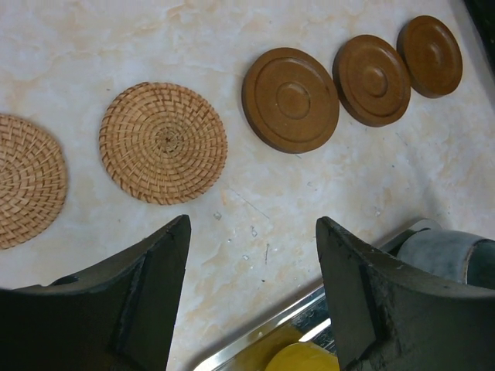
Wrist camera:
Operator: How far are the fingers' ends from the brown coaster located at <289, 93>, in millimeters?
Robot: 202 millimeters
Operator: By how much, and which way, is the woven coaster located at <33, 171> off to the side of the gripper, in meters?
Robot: left by 0.163 meters
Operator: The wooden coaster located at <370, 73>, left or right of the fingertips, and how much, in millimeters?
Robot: right by 137 millimeters
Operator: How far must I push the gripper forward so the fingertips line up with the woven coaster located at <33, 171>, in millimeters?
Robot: 67 millimeters
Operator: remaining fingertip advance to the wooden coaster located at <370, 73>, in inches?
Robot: 9.9 inches
